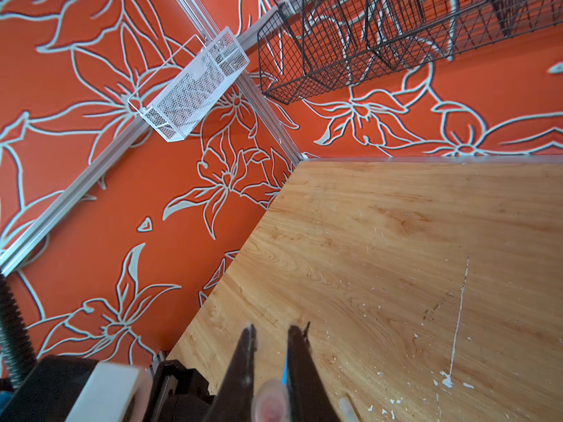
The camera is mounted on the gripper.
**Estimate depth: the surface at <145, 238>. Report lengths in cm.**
62.1 cm

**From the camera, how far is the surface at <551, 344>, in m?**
0.292 m

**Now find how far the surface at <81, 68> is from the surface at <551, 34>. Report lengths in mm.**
812 mm

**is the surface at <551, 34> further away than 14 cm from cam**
yes

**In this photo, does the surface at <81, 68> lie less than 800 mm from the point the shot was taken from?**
yes

